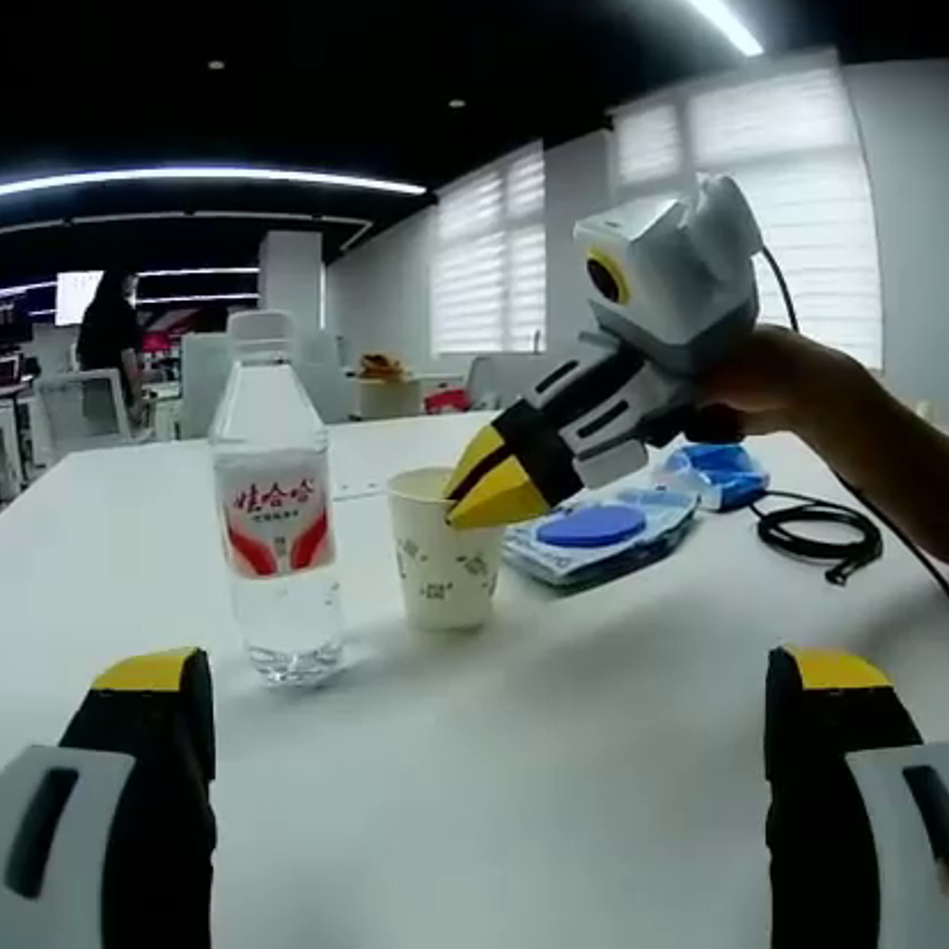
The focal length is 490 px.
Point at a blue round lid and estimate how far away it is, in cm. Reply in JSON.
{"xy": [597, 526], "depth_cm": 38.8}
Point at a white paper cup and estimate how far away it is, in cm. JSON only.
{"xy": [445, 565], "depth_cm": 24.2}
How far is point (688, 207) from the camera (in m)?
0.183
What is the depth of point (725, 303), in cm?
19.0
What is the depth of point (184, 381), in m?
1.023
